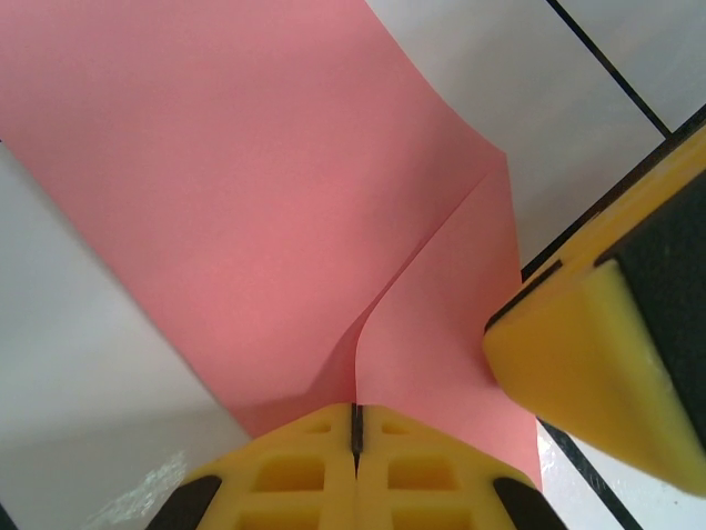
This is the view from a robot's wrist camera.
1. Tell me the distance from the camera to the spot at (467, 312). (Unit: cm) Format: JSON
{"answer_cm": 11.0}
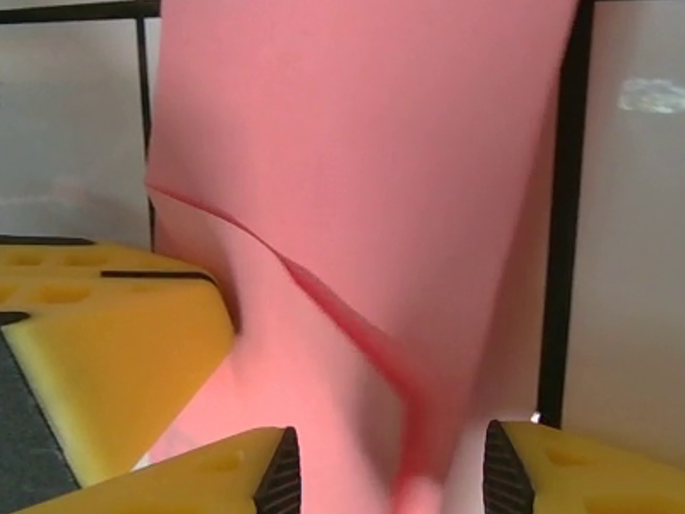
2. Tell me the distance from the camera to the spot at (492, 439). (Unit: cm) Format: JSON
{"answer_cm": 9.3}
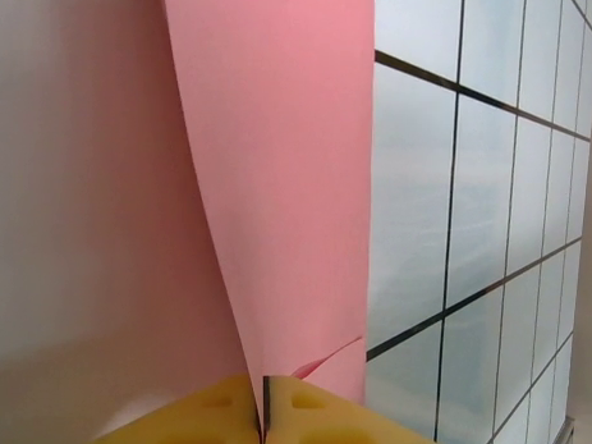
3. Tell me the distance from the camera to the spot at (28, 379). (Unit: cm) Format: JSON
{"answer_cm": 8.0}
